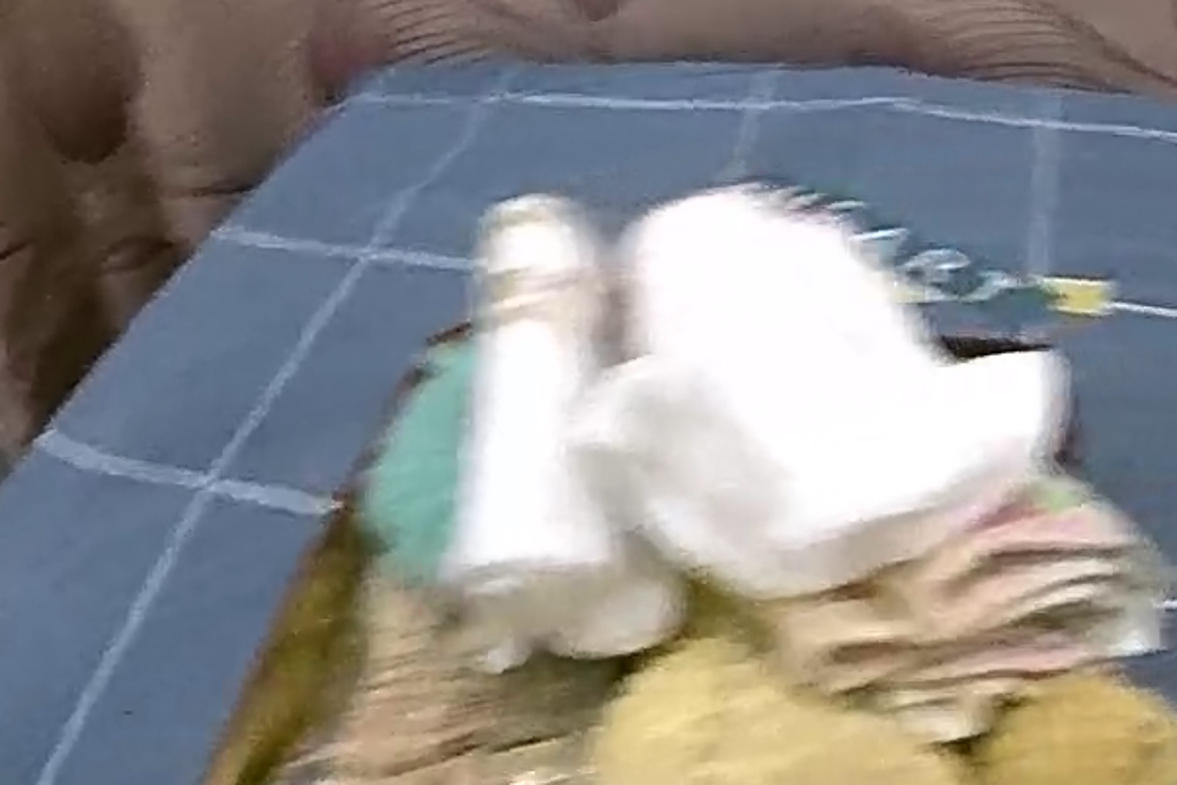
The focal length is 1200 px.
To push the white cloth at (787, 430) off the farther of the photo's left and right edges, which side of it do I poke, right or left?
right
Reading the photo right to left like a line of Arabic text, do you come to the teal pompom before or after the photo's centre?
after
